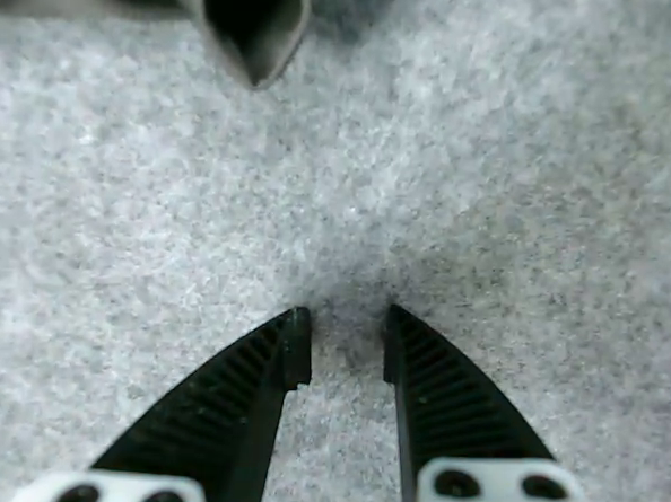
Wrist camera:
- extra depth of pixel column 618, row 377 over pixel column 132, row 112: 1.0 in
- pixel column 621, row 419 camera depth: 5.3 in
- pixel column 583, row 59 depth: 4.0 in
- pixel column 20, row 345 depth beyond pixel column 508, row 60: 1.0 in
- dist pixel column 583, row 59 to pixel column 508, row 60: 0.6 in
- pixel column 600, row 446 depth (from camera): 5.4 in
